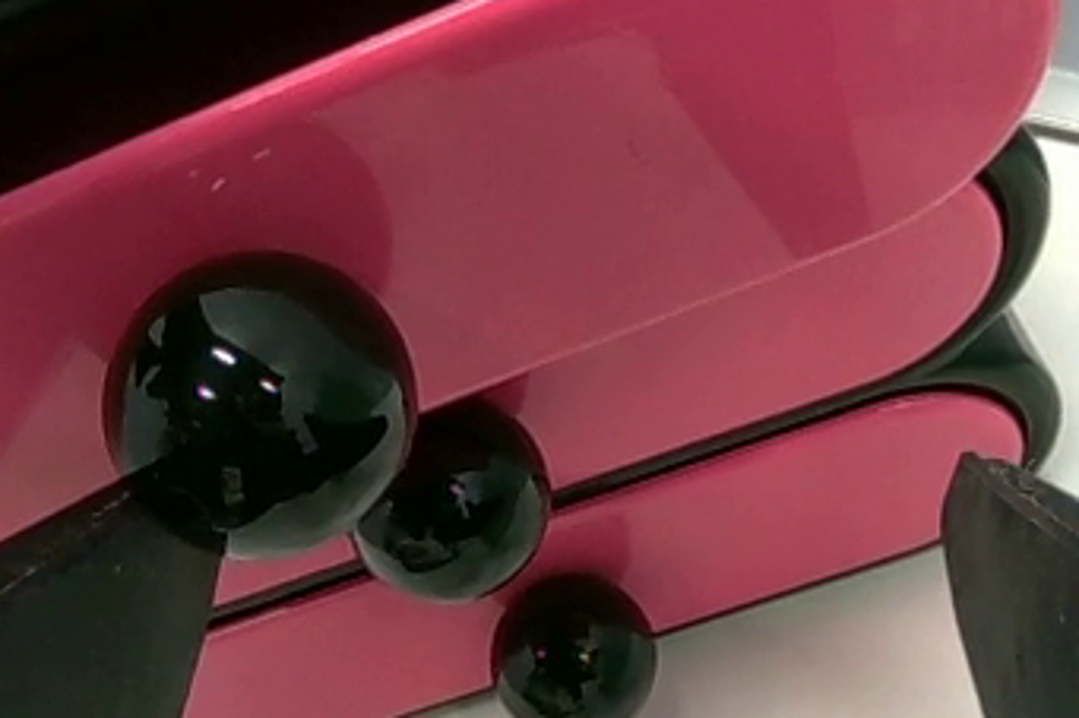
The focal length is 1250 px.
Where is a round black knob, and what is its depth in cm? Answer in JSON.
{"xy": [264, 384], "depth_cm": 11.9}
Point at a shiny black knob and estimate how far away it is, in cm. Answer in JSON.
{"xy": [454, 526], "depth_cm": 17.8}
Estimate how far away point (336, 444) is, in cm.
12.3
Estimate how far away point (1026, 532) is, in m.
0.120
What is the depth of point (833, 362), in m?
0.192
